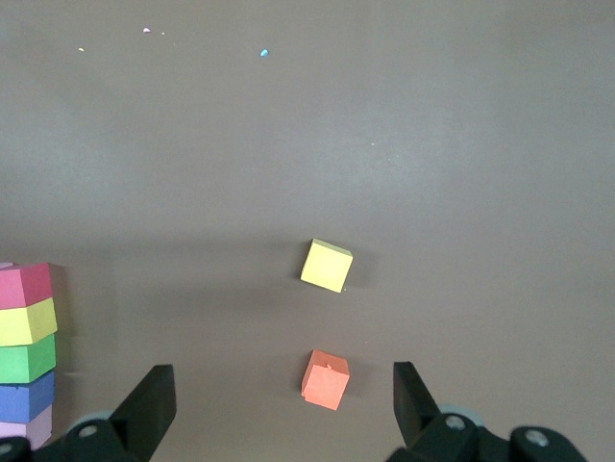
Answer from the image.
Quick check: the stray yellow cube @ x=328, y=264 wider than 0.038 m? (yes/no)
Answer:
Yes.
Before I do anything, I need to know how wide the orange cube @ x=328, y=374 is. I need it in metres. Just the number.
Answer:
0.064
